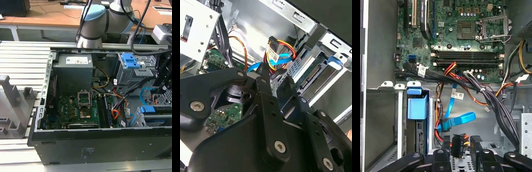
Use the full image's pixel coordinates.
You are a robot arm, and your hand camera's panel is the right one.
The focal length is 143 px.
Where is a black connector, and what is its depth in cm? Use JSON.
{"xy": [458, 145], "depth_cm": 15.8}
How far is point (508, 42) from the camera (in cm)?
32.9
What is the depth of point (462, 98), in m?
0.280
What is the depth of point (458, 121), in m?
0.219
